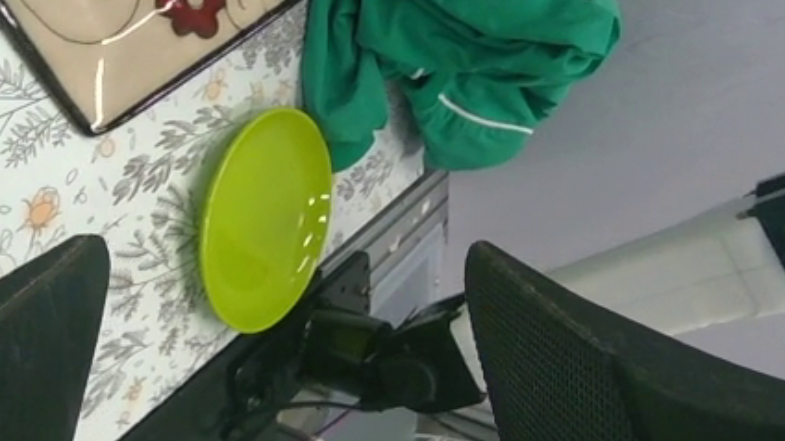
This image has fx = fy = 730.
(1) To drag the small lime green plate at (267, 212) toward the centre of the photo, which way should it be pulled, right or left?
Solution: right
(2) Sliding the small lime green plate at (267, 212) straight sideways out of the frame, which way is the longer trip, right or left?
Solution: right
